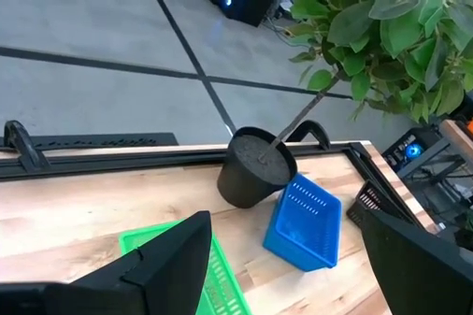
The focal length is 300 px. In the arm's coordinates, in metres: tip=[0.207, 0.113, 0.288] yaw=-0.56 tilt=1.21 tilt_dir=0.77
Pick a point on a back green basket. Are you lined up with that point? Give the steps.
Back green basket: at (214, 286)
Where the gripper would land if lowered vertically: below the picture
Gap right in the picture ≈ 0.094 m
Gap up in the picture ≈ 0.108 m
Picture right, in the arm's axes = (cos(yaw), sin(yaw)) = (cos(-0.56), sin(-0.56)) = (0.847, -0.531)
Picture up, in the arm's axes = (-sin(yaw), cos(yaw)) = (0.531, 0.847)
Move = gap right · picture right + gap up · picture up = 0.094 · (0.847, -0.531) + 0.108 · (0.531, 0.847) = (0.137, 0.042) m
New position = tip + move = (0.207, 0.113) + (0.137, 0.042) = (0.344, 0.155) m
Length of the move = √(0.137² + 0.042²) = 0.143 m
Lined up (within 0.02 m)? 0.143 ≥ 0.02, so no
